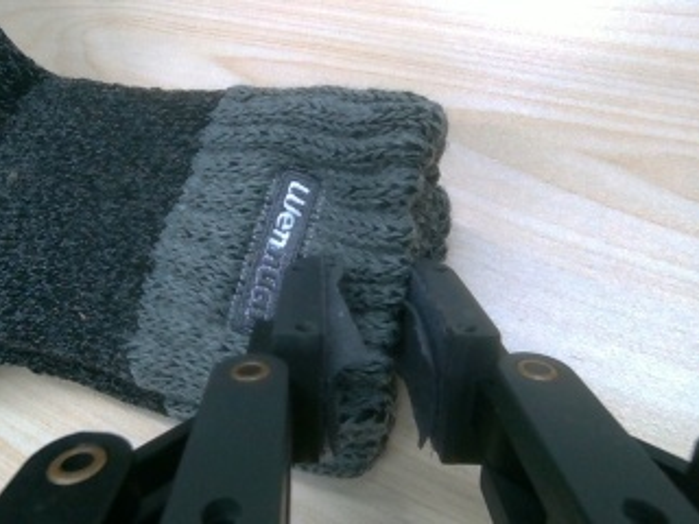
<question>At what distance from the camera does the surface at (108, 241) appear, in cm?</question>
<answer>12.8</answer>
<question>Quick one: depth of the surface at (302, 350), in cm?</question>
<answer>7.3</answer>
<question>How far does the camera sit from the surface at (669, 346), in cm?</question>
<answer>12.5</answer>
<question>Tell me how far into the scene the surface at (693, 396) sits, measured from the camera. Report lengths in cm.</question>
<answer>12.1</answer>
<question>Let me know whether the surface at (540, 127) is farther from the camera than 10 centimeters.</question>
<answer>yes</answer>
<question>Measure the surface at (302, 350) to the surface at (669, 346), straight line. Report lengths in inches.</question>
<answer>4.1</answer>
